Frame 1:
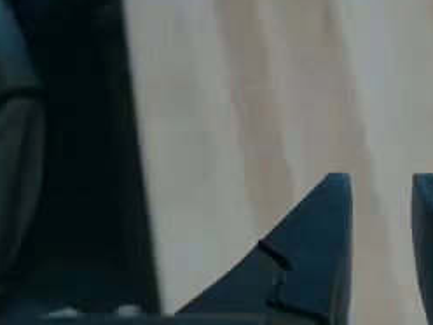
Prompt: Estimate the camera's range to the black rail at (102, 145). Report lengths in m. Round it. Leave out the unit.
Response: 0.38

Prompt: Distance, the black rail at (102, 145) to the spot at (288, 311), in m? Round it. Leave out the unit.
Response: 0.33

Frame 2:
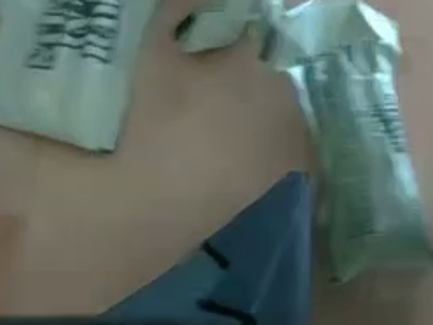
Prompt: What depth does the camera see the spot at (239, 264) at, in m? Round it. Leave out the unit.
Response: 0.07

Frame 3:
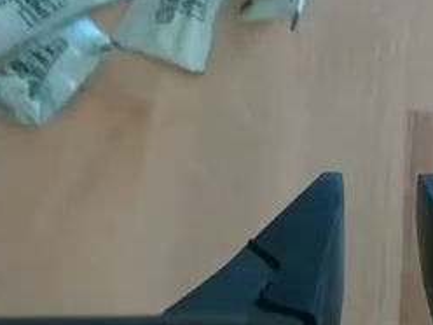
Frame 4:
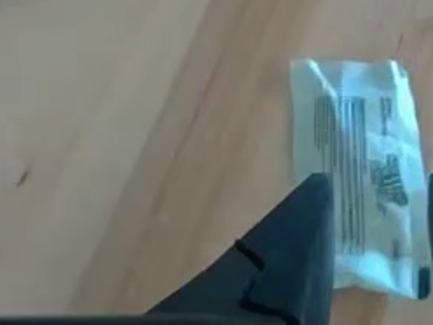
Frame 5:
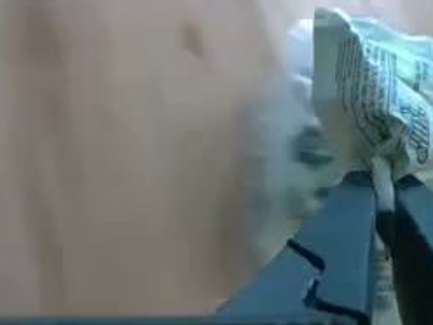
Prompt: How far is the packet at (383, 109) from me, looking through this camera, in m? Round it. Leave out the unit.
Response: 0.10

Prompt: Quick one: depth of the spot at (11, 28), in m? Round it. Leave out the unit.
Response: 0.23

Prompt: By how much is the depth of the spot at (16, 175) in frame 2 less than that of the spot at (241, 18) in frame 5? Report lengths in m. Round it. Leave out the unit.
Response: 0.18

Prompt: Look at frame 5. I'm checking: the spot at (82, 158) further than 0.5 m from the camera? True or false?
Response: False.

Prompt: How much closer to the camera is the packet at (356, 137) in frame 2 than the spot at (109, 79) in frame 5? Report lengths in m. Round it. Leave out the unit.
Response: 0.14

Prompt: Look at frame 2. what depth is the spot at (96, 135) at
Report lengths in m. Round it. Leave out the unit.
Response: 0.12

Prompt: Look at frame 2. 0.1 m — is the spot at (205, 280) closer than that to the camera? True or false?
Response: True.

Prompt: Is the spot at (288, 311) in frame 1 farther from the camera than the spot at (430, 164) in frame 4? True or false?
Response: False.

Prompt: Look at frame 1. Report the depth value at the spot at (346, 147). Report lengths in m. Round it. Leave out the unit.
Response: 0.25

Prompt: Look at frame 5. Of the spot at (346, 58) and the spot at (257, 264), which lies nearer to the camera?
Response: spot at (346, 58)

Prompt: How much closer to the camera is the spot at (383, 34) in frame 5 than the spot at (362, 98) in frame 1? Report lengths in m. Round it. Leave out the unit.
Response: 0.12

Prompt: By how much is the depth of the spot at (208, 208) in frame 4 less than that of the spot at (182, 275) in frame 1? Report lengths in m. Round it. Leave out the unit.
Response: 0.17

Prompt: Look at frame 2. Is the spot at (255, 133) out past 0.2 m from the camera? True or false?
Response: False.

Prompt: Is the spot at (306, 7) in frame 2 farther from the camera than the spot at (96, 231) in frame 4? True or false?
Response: False.

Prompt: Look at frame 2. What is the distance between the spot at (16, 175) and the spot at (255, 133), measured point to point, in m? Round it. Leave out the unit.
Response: 0.05

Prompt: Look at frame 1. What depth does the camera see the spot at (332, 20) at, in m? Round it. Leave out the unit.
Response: 0.25

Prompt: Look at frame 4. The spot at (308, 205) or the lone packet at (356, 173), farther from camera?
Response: lone packet at (356, 173)

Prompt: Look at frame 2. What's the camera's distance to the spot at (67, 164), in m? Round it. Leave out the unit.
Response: 0.12

